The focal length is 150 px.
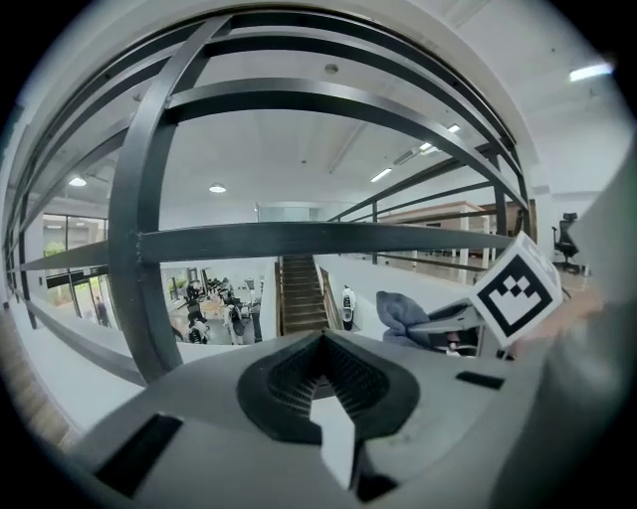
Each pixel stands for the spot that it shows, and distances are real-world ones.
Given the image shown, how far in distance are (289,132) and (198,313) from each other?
722.1 centimetres

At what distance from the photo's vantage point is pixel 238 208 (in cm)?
584.6

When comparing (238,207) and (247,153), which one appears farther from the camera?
(238,207)

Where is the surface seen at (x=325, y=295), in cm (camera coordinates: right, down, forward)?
(11.2, 116.3, 439.4)

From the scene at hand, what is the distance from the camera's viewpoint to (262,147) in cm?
421.9

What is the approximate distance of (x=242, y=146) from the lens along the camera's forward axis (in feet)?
12.959

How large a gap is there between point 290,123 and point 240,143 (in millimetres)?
1803

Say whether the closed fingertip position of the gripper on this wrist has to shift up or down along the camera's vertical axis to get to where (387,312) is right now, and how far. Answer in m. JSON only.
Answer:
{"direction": "down", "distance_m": 0.036}

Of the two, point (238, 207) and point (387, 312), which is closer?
point (387, 312)

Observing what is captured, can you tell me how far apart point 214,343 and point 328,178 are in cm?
792.2

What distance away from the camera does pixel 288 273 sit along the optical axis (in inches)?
208.74

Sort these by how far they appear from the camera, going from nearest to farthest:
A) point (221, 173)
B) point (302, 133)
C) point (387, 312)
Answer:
point (387, 312)
point (302, 133)
point (221, 173)

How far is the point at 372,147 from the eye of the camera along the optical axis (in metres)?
4.152

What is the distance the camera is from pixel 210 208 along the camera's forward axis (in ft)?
18.215

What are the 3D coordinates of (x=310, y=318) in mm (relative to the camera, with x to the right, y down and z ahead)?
(-342, 1744, 4049)

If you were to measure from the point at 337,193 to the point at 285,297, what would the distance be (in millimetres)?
4956

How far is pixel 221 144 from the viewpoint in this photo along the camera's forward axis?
358.2 cm

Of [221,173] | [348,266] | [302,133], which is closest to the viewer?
[348,266]

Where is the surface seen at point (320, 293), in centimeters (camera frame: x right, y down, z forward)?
(-3.9, 119.6, 477.1)

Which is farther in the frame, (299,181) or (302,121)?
(299,181)

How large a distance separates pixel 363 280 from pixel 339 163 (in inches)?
199.48

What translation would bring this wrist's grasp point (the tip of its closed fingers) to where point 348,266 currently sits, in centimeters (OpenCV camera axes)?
(47.2, 12.9, 256.5)

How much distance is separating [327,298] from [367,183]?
5611 millimetres

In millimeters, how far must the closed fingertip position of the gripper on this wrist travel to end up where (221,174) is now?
7343

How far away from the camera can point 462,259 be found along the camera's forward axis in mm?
1008

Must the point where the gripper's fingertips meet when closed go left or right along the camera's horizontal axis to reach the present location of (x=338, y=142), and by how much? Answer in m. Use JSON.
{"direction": "right", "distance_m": 0.536}

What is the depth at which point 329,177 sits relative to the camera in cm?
625.4
